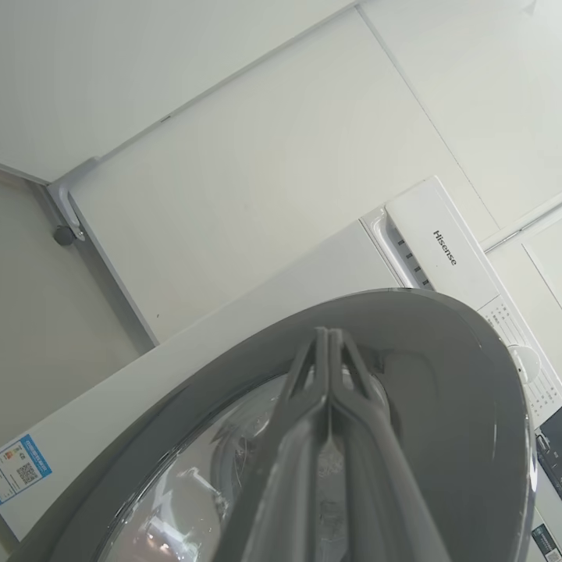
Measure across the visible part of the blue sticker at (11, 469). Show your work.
Actual span ≈ 6.1 cm
Edges: (0, 450), (25, 490)
Span in the image = √((25 − 0)² + (490 − 450)²) = 47 px
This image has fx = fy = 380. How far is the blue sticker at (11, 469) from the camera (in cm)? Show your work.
Distance from the camera = focal length × actual span / span in the image = 380 × 6.1 / 47 = 49.3 cm
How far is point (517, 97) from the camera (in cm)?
89.5
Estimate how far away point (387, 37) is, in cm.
92.4
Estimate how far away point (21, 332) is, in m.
0.701
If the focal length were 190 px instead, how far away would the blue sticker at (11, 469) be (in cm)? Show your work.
Distance from the camera = focal length × actual span / span in the image = 190 × 6.1 / 47 = 24.7 cm
